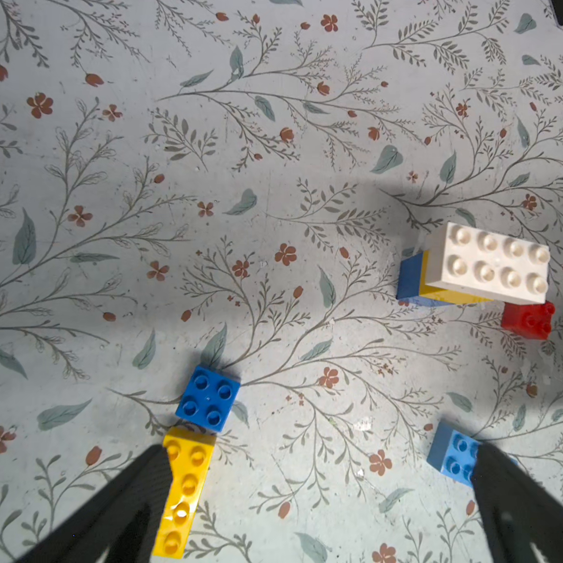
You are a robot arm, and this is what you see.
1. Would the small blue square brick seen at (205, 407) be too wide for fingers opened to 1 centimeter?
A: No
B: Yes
B
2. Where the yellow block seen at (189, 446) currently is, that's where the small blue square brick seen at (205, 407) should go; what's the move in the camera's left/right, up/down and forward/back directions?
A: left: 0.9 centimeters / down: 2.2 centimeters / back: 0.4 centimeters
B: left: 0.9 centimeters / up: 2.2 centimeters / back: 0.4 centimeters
A
